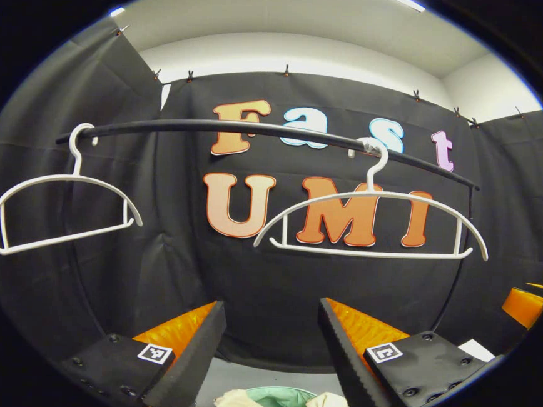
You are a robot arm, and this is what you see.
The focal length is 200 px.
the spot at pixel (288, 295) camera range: 77cm.
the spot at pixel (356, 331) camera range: 8cm.
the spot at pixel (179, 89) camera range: 87cm.
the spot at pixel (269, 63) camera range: 81cm.
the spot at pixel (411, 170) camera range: 65cm.
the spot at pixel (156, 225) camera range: 83cm.
